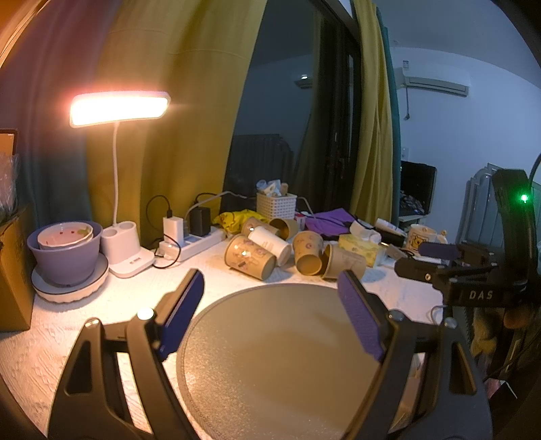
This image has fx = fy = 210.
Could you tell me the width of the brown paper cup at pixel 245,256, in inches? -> About 2.3 inches, judging by the image.
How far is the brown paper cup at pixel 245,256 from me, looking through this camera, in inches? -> Roughly 14.8 inches.
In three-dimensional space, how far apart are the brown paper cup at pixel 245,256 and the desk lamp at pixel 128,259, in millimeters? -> They're about 244 millimeters apart.
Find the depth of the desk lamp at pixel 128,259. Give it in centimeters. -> The desk lamp at pixel 128,259 sits about 34.6 centimeters away.
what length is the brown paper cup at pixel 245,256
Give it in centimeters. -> 9.7 centimeters, roughly.
